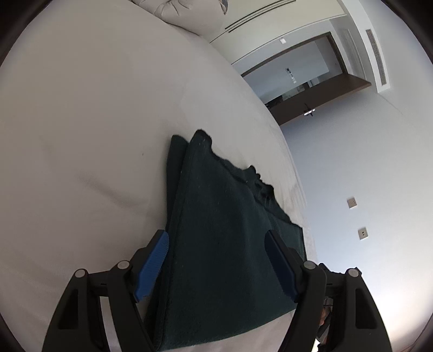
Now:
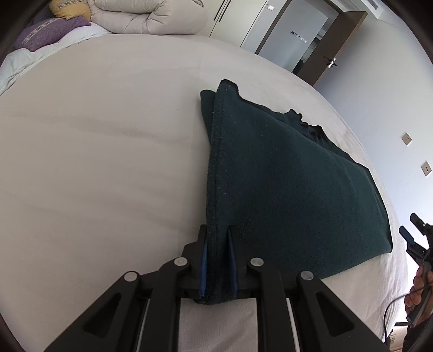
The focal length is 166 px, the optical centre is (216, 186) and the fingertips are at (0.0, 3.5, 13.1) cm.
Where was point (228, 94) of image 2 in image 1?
[200, 150]
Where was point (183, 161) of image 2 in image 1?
[134, 233]
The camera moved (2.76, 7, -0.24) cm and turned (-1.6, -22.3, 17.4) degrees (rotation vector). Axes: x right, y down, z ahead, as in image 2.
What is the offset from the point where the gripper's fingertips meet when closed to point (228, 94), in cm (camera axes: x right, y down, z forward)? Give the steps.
Same point in image 1: (200, 150)
Lens distortion: too large to triangulate
Estimated depth ≈ 19.6 cm
Right of the camera ≈ 1.6 cm
Down from the camera ≈ -12.3 cm
Offset = (right, down, depth) - fingertips = (1.6, -12.3, 19.6) - (0.0, 3.5, 13.1) = (1.6, -15.8, 6.5) cm
Between the fingers? no
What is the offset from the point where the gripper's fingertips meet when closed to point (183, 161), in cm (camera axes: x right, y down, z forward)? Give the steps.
Same point in image 1: (134, 233)
Lens distortion: too large to triangulate
Estimated depth ≈ 14.5 cm
Right of the camera = (x - centre x) · depth / focal length = (183 - 216) · 14.5 / 166 = -2.9 cm
Down from the camera = (y - centre y) · depth / focal length = (161 - 186) · 14.5 / 166 = -2.2 cm
Offset = (right, down, depth) - fingertips = (-2.9, -2.2, 14.5) - (0.0, 3.5, 13.1) = (-2.9, -5.7, 1.4) cm
Between the fingers? no
